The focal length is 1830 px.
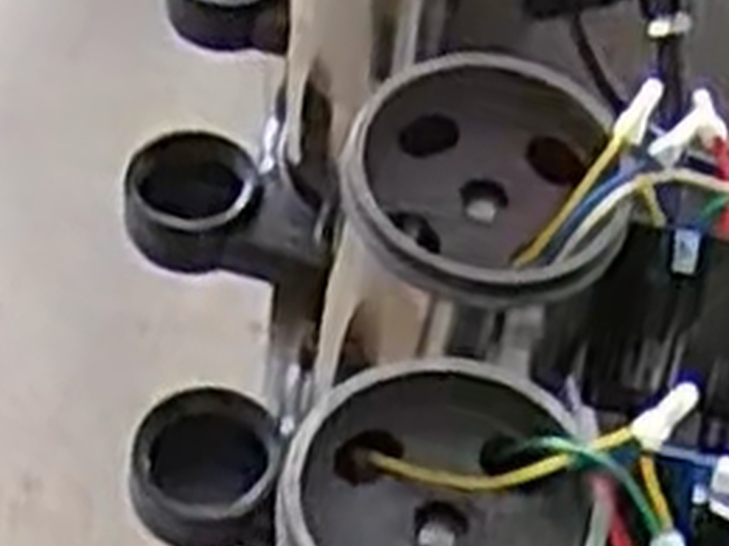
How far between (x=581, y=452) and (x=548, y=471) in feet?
0.040

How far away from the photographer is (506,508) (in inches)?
20.51

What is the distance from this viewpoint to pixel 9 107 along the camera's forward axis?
6.153ft

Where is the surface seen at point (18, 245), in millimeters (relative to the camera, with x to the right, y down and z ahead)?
(-326, -26, 1755)

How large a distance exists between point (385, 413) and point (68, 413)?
114.8 cm

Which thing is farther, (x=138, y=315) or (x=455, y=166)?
(x=138, y=315)

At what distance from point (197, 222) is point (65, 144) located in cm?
104.1

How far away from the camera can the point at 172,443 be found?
674 mm

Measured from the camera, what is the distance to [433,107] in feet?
1.964

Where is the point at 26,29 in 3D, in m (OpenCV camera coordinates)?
(-0.344, -0.249, 1.904)

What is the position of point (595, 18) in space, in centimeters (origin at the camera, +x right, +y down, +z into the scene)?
(9.2, -10.1, 72.1)

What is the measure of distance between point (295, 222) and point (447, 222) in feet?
0.598

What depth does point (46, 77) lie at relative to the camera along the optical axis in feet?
6.113

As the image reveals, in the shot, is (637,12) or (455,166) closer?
(455,166)

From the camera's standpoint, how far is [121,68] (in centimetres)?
180.4

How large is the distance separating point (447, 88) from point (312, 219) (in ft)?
0.533

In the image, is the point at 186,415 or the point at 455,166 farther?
the point at 186,415

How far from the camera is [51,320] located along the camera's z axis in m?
1.704

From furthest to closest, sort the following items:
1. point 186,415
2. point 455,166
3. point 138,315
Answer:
point 138,315
point 186,415
point 455,166

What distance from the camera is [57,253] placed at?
1730mm

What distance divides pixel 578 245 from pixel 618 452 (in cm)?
7.8

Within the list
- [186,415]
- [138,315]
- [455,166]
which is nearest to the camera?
[455,166]

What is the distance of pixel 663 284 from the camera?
0.609m
